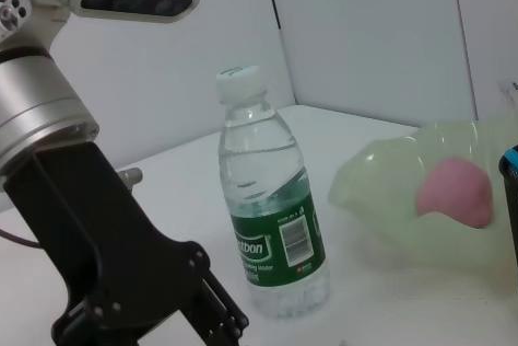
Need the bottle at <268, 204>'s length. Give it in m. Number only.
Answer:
0.179
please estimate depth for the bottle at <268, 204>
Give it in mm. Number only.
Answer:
445
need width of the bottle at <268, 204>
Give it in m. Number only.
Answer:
0.057
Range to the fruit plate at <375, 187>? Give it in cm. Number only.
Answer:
58.5
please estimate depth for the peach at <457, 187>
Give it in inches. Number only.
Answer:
20.8
